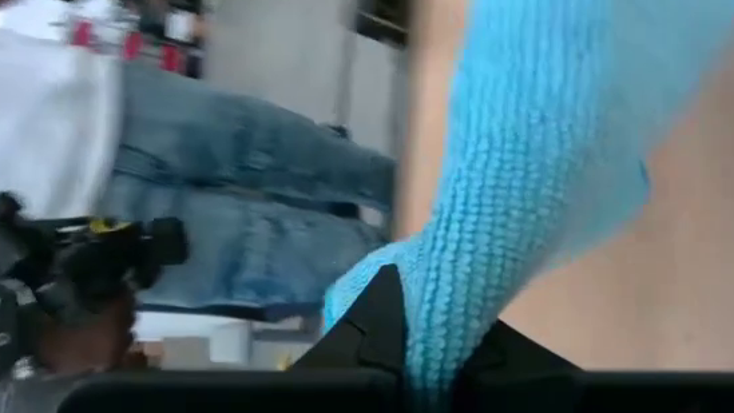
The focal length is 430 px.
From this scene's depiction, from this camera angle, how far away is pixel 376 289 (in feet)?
0.287

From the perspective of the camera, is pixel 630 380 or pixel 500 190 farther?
pixel 500 190

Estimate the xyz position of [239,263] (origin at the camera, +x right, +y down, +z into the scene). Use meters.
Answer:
(-0.186, 0.084, 0.630)

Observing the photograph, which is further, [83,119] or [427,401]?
[83,119]

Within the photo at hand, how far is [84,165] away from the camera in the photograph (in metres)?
0.557

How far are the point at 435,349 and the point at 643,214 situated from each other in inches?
6.55

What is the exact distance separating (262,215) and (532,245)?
620 millimetres

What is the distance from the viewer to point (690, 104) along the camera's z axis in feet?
0.590

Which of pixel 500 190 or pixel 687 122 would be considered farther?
pixel 687 122

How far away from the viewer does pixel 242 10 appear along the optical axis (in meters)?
4.210

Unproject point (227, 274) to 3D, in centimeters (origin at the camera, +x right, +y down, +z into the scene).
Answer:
(-20.2, 9.9, 62.5)

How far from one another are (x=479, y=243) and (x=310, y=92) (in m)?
2.606

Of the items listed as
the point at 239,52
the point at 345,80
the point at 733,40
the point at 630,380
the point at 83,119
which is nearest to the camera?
the point at 630,380

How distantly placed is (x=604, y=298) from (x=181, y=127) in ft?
2.017

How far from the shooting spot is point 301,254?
2.175ft

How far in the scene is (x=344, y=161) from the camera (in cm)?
81.9

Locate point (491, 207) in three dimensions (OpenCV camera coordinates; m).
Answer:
(0.022, 0.000, 0.077)

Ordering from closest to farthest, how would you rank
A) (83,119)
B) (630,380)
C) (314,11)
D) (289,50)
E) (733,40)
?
(630,380)
(733,40)
(83,119)
(314,11)
(289,50)

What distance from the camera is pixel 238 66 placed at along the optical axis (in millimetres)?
4060

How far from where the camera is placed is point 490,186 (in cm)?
7.8

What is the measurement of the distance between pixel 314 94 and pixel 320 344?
100.95 inches

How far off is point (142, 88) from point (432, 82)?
496mm

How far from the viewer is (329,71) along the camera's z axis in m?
2.379
